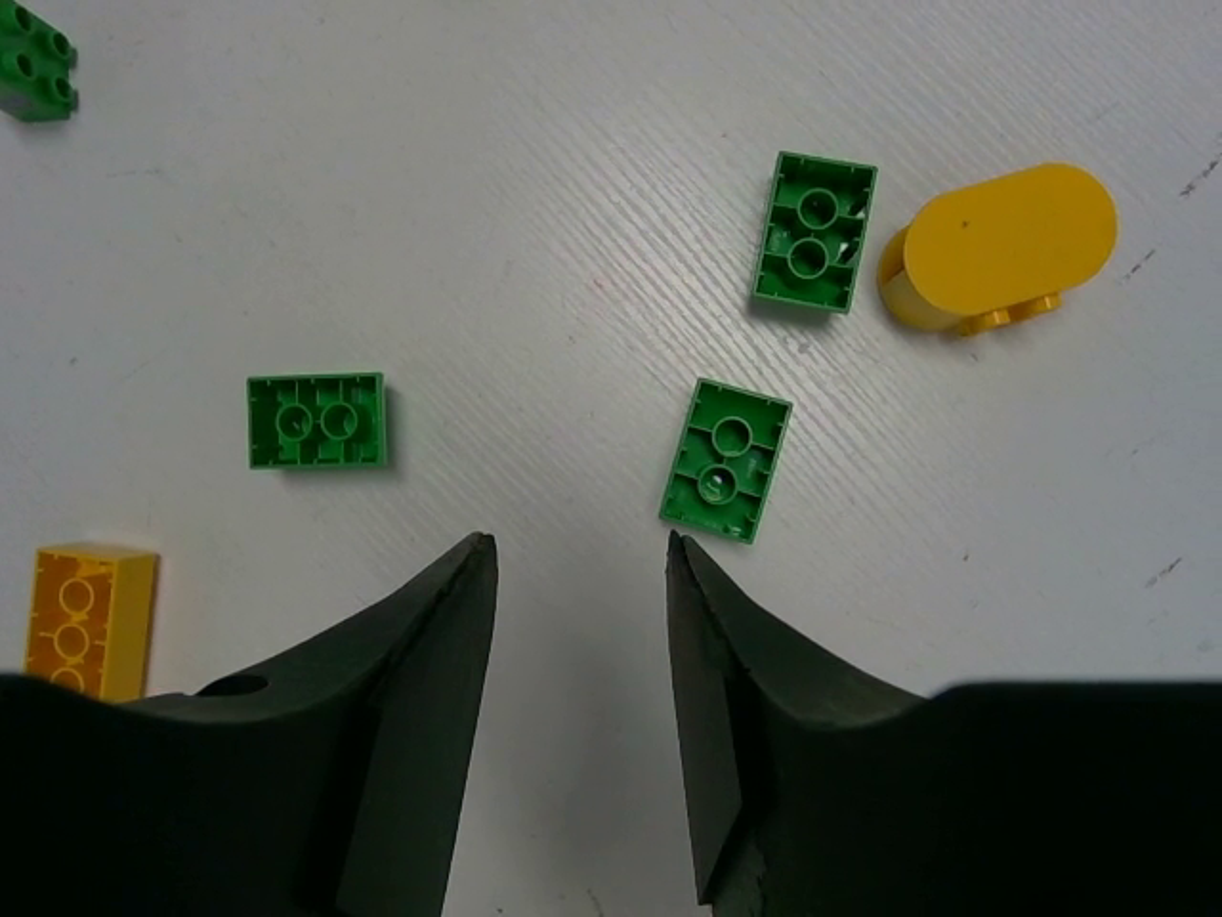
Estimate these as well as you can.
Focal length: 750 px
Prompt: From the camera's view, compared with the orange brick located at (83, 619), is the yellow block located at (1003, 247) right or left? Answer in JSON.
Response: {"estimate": "right"}

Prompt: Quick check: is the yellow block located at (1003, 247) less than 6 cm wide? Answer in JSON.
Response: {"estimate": true}

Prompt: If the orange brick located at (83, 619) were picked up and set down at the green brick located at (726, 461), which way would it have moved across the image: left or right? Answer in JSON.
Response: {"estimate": "right"}

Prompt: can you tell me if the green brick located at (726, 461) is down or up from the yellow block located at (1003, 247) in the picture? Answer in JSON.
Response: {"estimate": "down"}

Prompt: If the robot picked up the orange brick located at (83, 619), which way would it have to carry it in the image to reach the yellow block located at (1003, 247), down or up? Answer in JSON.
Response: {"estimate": "up"}

